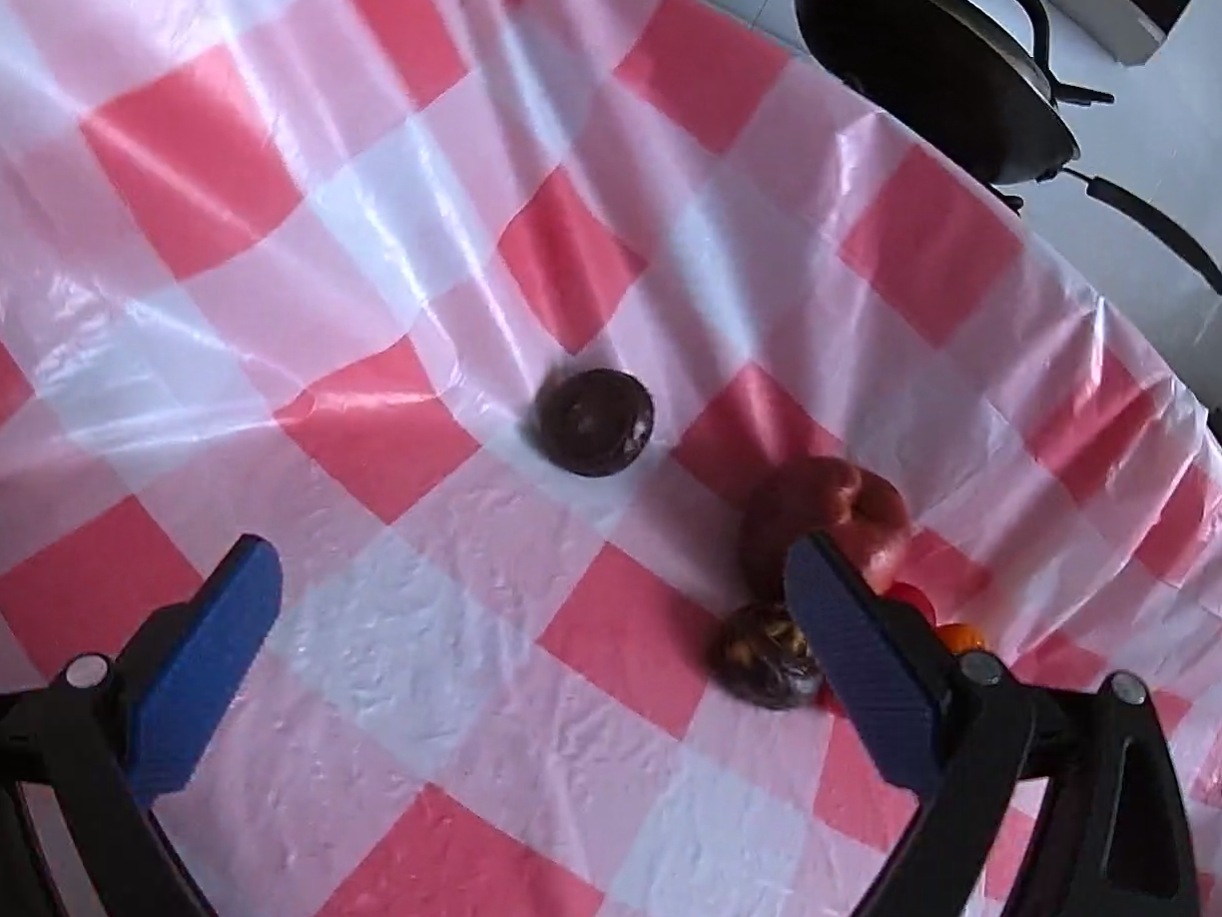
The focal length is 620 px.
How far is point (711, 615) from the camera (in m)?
0.204
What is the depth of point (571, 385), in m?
0.231
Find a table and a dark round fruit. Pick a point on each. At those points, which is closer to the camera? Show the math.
Table: at (438, 730), depth ≈ 13.7 cm
Dark round fruit: at (593, 423), depth ≈ 22.5 cm
Compare the depths: 13.7 < 22.5
Closer to the camera: table
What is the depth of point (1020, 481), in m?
0.194
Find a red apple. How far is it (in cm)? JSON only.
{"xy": [808, 510], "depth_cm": 19.9}
